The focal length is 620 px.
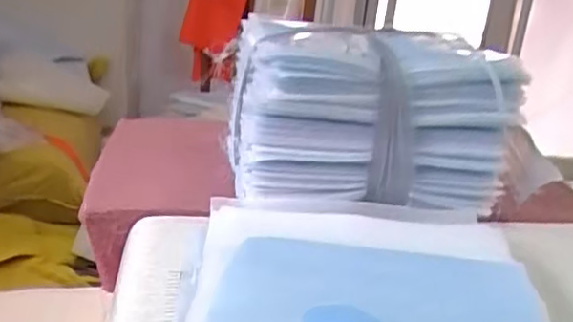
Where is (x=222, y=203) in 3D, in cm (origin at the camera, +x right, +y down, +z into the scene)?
(-5.4, 3.5, 52.2)

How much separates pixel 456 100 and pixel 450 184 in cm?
7.7

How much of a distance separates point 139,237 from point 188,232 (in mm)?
42

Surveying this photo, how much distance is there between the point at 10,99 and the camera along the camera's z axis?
1817 millimetres

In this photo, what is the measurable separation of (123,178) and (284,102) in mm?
315

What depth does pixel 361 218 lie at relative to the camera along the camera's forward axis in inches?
19.73

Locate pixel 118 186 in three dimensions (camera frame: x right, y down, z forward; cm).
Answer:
(-20.2, 3.1, 75.0)

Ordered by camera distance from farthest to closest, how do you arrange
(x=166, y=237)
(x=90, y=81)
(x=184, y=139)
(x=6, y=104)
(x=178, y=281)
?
(x=90, y=81)
(x=6, y=104)
(x=184, y=139)
(x=166, y=237)
(x=178, y=281)

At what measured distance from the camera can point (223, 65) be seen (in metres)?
0.61

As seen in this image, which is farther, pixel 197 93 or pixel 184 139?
pixel 197 93

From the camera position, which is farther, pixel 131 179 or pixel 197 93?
pixel 197 93

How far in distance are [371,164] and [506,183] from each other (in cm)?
13.2

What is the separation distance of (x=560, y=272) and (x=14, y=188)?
1.47 m

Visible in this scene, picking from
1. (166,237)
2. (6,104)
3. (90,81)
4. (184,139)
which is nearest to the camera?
(166,237)

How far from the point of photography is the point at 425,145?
532 mm

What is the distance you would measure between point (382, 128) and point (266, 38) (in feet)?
0.42

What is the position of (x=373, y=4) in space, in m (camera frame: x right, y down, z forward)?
(0.249, -0.446, 1.763)

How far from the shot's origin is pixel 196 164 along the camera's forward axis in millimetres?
703

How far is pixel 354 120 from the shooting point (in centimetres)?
52.2

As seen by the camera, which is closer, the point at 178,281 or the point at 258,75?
the point at 178,281

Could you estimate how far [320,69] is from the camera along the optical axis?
51.2 cm

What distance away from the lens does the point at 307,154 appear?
1.723 ft

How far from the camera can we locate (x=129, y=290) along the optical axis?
0.45m
